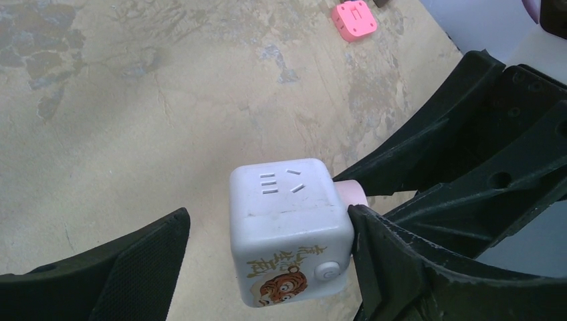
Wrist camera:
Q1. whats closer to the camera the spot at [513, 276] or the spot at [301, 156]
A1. The spot at [513, 276]

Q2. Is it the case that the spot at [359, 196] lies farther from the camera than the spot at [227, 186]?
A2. Nope

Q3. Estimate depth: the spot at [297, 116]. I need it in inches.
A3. 14.1 inches

